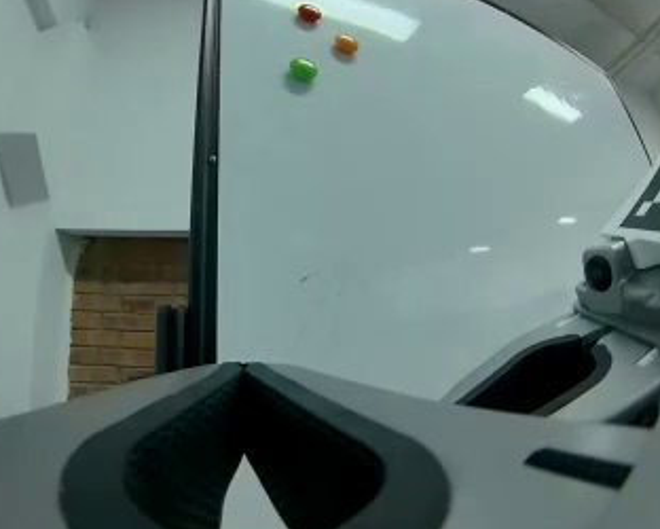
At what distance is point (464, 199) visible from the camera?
0.326m

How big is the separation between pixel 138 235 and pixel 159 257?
0.114 m

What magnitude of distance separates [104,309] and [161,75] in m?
0.887

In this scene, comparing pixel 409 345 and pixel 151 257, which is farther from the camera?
pixel 151 257

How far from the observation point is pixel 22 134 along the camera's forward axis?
21.49 inches

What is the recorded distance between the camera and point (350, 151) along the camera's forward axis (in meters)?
0.281

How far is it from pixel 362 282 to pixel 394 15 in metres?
0.376

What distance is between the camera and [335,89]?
0.958ft

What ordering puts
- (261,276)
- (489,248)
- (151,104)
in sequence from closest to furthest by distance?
(261,276) → (489,248) → (151,104)

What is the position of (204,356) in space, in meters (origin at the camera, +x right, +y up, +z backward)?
(-0.078, -0.062, -0.195)

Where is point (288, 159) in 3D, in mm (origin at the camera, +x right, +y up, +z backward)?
(-32, 86, -253)

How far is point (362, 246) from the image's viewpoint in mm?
264

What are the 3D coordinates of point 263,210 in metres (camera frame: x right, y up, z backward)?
(-0.049, 0.040, -0.235)

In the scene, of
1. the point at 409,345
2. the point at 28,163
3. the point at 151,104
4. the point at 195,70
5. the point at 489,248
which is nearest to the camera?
the point at 409,345

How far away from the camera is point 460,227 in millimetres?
314

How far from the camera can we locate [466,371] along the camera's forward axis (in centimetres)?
28.4

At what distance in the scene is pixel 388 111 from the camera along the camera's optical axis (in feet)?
1.027

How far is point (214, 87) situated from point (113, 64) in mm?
1114

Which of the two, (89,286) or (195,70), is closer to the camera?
(89,286)

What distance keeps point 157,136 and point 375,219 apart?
0.956 metres

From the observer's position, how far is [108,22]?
882mm

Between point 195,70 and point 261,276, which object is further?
point 195,70

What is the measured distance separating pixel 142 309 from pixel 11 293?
40.4cm
